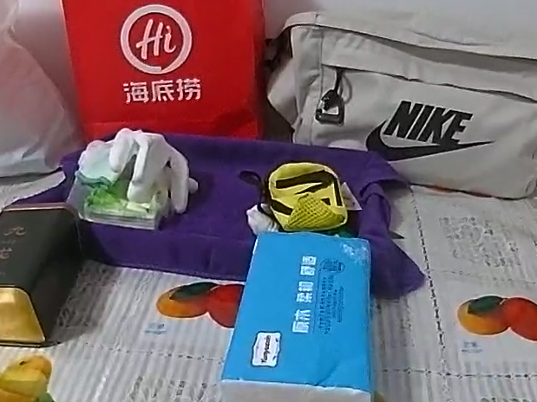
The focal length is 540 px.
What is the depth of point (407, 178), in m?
0.60
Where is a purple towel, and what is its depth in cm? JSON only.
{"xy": [207, 240], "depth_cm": 44.8}
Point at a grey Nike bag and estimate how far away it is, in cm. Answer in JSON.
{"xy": [462, 111], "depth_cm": 54.5}
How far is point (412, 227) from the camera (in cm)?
53.1
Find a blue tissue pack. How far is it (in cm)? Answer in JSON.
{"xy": [294, 380], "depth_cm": 29.9}
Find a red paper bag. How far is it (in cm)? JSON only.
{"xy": [164, 21], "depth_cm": 55.4}
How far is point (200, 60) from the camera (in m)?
0.58
